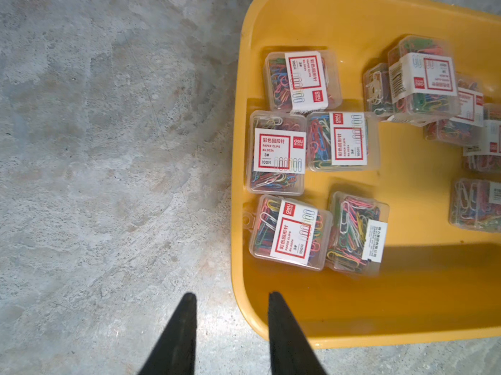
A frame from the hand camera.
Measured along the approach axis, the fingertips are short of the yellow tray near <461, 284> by 10.9 centimeters.
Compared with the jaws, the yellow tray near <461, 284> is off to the right.
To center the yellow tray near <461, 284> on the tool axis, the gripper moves 24.1 centimeters right and 12.9 centimeters down.
